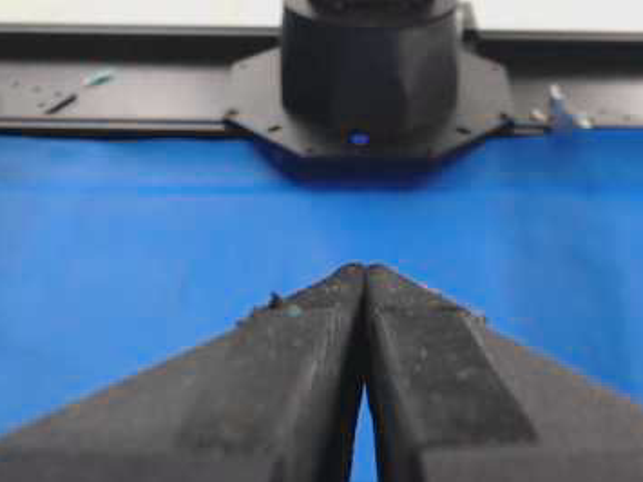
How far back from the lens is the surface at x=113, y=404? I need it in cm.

Roughly 10.3 centimetres

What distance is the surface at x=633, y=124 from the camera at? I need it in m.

Roughly 0.818 metres

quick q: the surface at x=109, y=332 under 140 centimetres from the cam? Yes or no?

Yes

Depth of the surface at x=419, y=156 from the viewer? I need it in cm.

Roughly 73.5 centimetres

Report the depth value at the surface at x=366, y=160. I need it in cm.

Roughly 73.8 centimetres

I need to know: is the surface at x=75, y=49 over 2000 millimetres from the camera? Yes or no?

No

